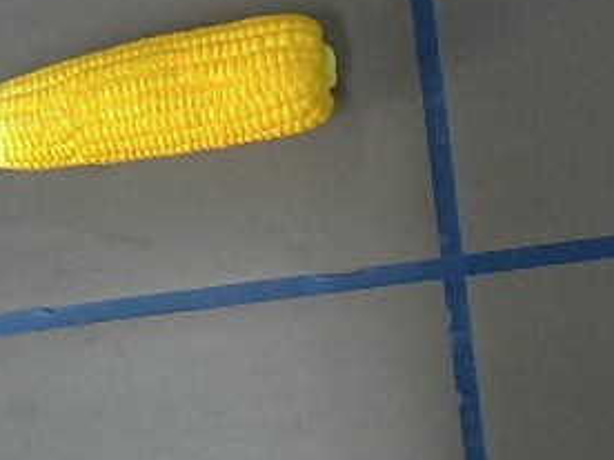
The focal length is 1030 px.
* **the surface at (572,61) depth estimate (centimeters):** 46.2
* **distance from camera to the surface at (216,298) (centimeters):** 47.3
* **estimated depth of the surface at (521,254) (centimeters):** 46.6
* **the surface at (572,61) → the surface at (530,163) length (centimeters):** 4.7
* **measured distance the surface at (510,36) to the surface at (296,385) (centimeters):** 18.2
